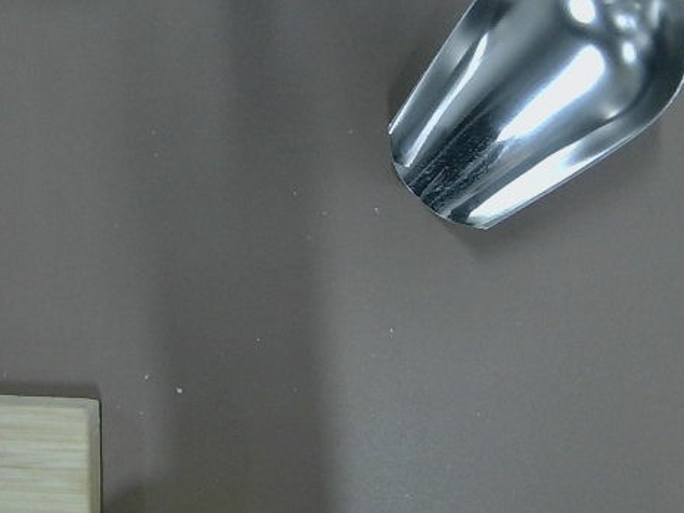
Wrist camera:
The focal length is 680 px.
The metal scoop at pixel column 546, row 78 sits 31.9cm from the camera.
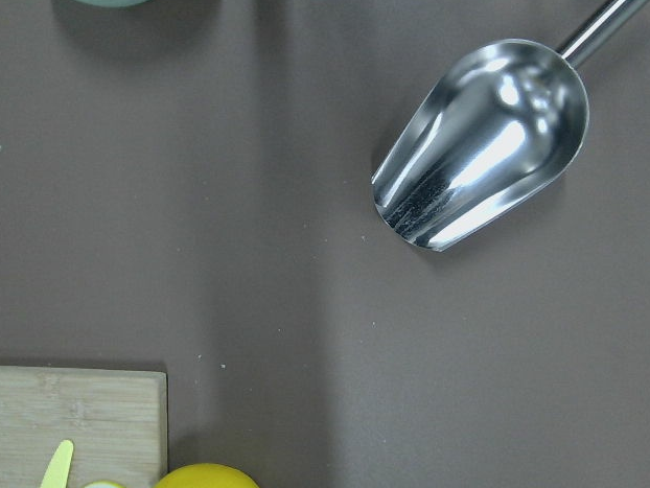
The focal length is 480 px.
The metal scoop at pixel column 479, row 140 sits 31.9cm from the camera.
